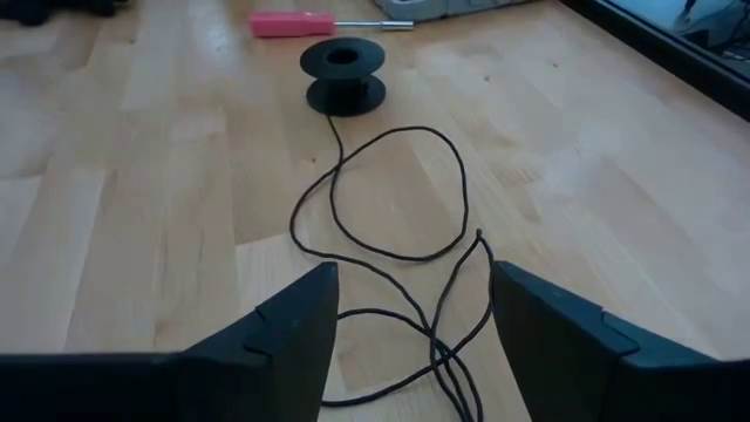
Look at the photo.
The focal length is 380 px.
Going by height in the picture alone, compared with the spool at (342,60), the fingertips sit lower.
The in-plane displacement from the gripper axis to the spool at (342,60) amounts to 0.038 meters to the left and 0.063 meters up.
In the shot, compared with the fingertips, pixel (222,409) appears lower.
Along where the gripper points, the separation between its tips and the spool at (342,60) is 0.232 meters.
